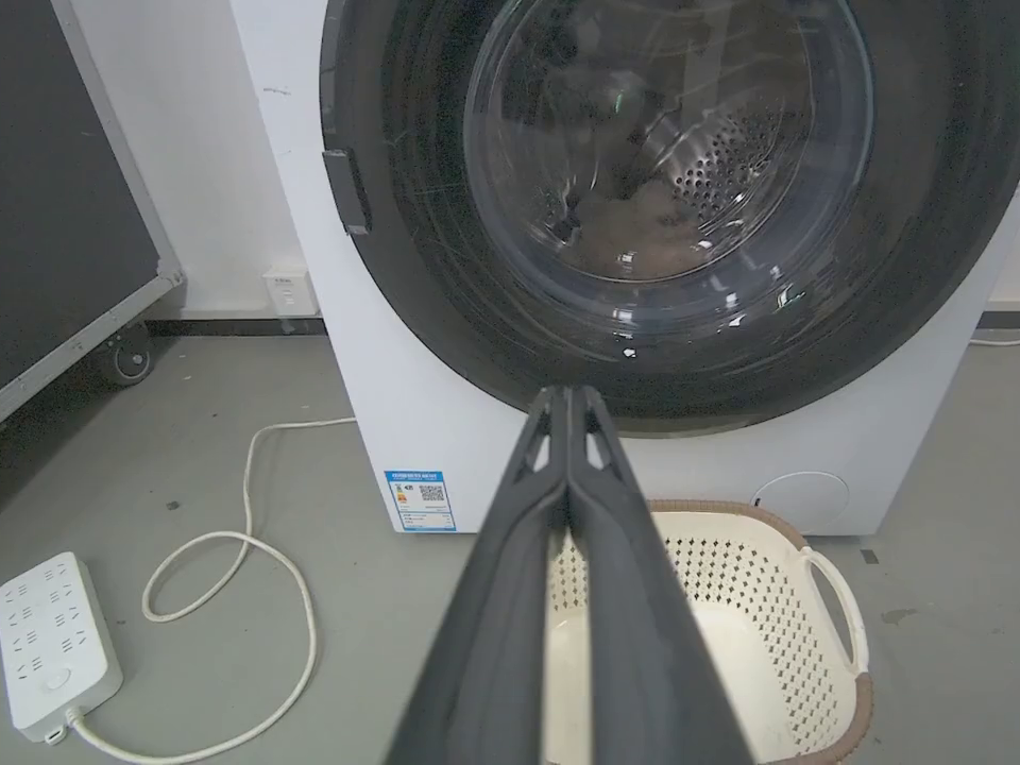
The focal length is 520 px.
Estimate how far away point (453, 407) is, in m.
0.550
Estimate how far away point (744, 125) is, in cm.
41.8
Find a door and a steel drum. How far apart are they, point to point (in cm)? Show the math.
Door: pixel (409, 277), depth ≈ 43.4 cm
Steel drum: pixel (717, 171), depth ≈ 44.2 cm
Difference across the image ≈ 27.6 cm
Depth difference = 44.2 - 43.4 = 0.8 cm
Distance = √(difference across the image² + depth difference²) = √(27.6² + 0.8²) = 27.6 cm
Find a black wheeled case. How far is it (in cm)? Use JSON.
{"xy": [6, 214], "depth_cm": 72.5}
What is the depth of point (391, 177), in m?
0.394
